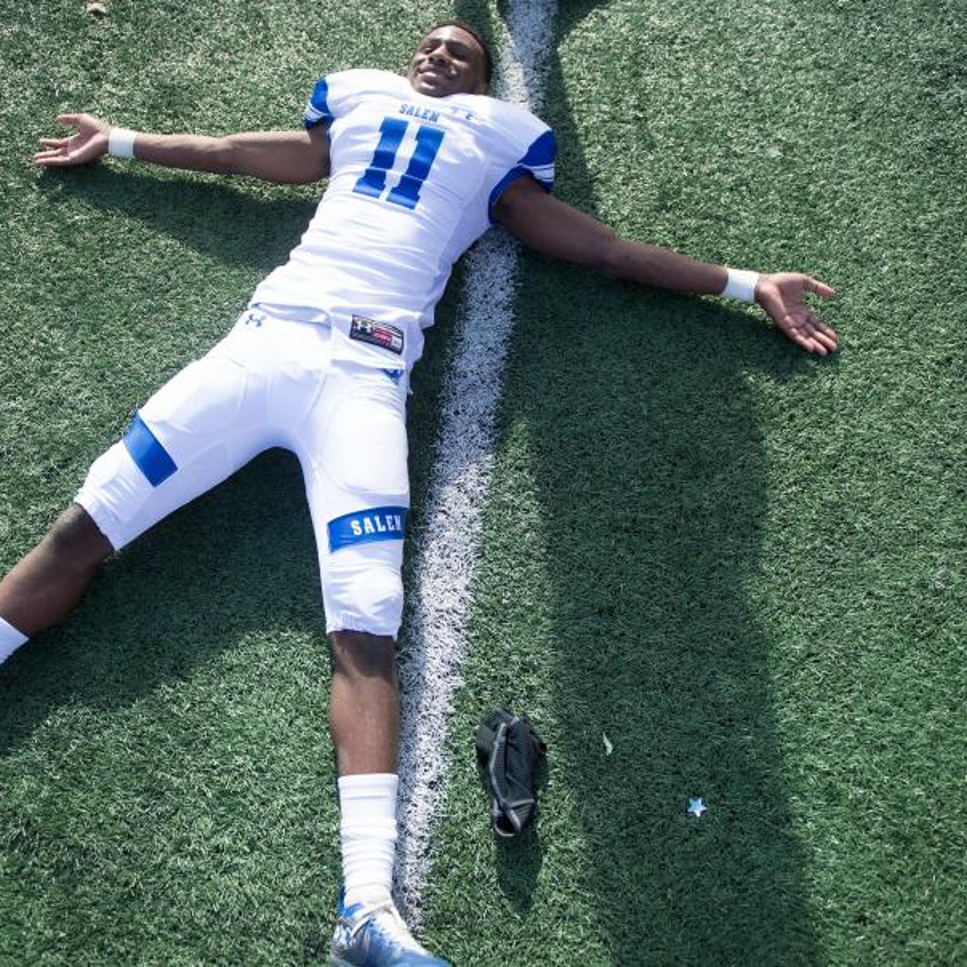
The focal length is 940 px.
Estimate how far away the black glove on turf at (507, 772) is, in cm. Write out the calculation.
Opposite edges: (515, 714), (500, 836)
Actual size ≈ 36.9 cm
Apparent size = √((515 - 500)² + (836 - 714)²) = 123 px
Distance = focal length × actual size / apparent size = 940 × 36.9 / 123 = 282.0 cm
